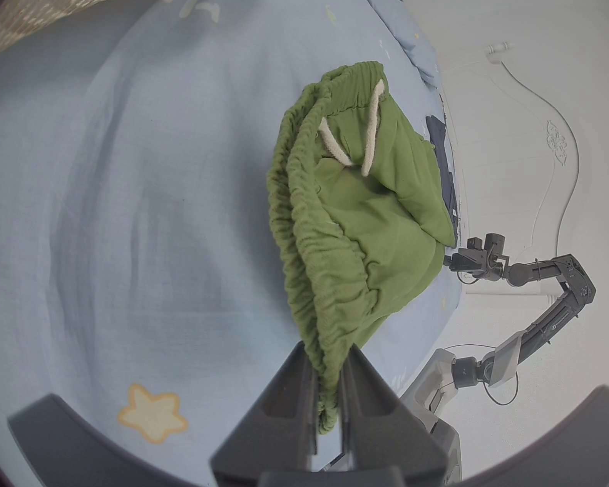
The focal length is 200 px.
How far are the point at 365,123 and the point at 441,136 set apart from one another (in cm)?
70.4

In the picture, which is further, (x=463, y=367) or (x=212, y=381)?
(x=463, y=367)

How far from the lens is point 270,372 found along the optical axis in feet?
0.38

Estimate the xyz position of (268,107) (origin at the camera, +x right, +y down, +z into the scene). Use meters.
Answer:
(-0.026, -0.092, 0.119)

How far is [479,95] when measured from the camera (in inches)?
25.62

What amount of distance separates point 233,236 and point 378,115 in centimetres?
12.0

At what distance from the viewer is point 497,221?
640 mm

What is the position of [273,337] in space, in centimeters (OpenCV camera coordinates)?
(-2.0, 5.9, 11.9)

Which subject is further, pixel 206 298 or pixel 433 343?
pixel 433 343

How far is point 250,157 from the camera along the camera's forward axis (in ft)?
0.37

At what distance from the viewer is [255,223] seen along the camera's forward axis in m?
0.12

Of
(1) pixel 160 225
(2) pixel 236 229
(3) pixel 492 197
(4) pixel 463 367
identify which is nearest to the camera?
(1) pixel 160 225

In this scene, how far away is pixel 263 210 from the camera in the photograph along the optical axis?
0.12 m

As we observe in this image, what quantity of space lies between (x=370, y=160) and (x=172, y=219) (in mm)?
124

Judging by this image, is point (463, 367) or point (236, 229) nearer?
point (236, 229)

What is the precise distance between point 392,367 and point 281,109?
319 millimetres

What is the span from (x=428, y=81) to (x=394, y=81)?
50.8cm

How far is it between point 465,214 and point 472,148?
13.67 inches

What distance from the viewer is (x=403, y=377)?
263mm

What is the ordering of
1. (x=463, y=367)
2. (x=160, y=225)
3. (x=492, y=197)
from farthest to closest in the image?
(x=492, y=197) → (x=463, y=367) → (x=160, y=225)

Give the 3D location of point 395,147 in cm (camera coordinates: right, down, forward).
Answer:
(6.7, -7.2, 12.9)

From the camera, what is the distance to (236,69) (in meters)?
0.10

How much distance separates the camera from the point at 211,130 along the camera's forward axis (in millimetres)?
96
